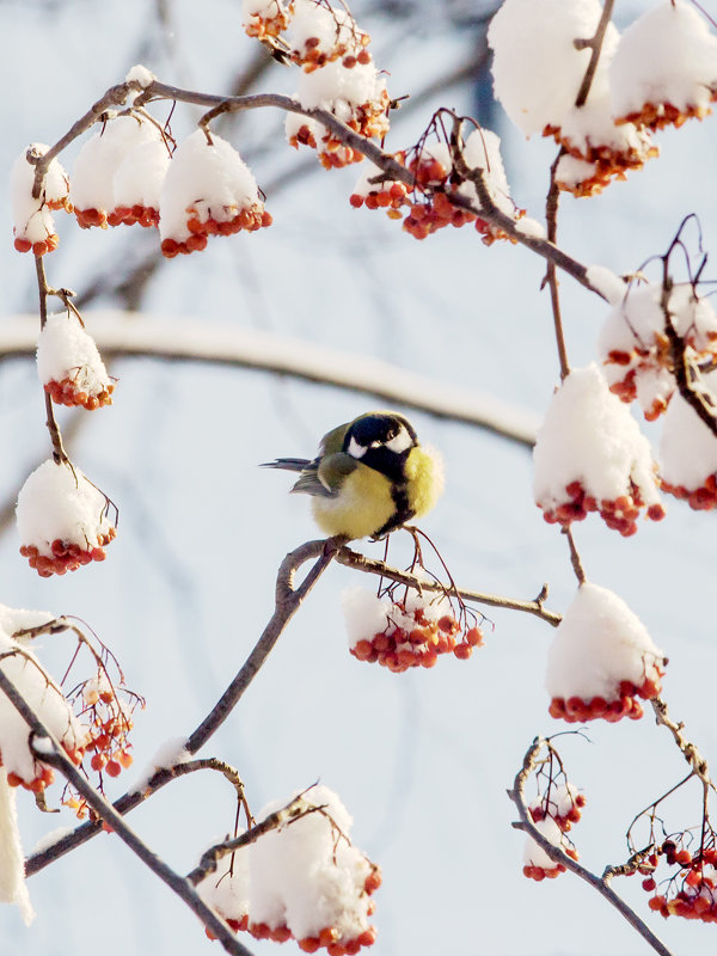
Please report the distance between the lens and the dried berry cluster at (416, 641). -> About 31.7 in.
